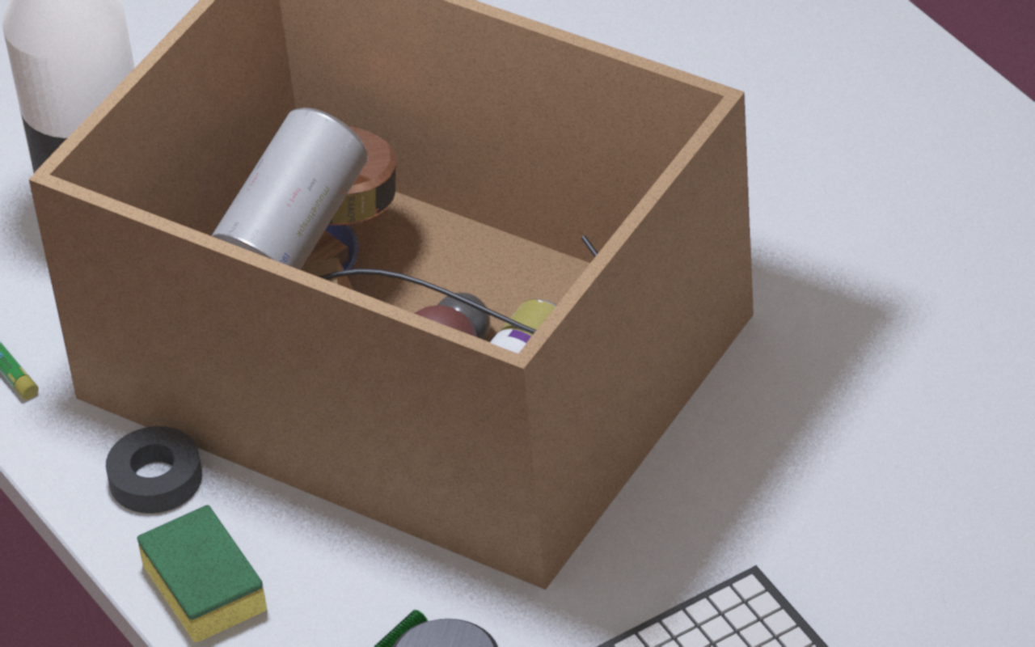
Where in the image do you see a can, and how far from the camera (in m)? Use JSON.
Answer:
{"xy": [295, 188], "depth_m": 2.798}

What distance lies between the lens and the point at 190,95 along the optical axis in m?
2.868

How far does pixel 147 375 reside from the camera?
2817mm

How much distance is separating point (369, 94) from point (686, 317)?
32.8 cm

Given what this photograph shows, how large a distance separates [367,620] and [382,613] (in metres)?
0.012

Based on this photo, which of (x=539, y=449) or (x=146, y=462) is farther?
(x=146, y=462)

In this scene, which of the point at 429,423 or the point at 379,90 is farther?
the point at 379,90

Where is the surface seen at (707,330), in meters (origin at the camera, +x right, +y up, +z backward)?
(0.136, -0.005, -2.831)

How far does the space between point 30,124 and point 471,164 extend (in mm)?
329

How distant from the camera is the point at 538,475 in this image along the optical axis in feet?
8.697

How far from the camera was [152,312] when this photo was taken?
276.0cm

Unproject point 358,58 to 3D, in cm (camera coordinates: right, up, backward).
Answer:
(-11.8, 19.7, -293.2)

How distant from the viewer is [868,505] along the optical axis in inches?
108.67

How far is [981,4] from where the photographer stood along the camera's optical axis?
4.335 metres

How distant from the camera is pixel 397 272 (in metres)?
2.954

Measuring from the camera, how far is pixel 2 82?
10.305 feet

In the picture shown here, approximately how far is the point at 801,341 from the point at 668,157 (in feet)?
0.576

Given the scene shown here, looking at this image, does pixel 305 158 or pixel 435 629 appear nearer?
pixel 435 629
